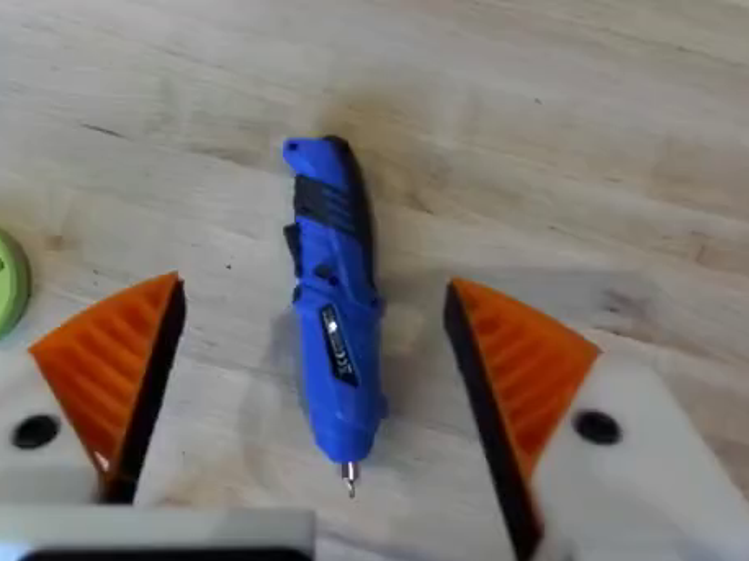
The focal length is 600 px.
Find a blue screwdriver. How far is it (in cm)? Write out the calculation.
Position in the image: (337, 303)
Opposite edges: (317, 139), (358, 475)
Size in pixels = sqrt((358 - 317)^2 + (475 - 139)^2) = 338 px
Real size ≈ 21.1 cm
Depth = focal length * real size / size in pixels = 600 * 21.1 / 338 = 37.5 cm
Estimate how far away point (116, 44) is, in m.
0.422
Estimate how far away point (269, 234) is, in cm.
40.7
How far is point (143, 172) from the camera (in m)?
0.416
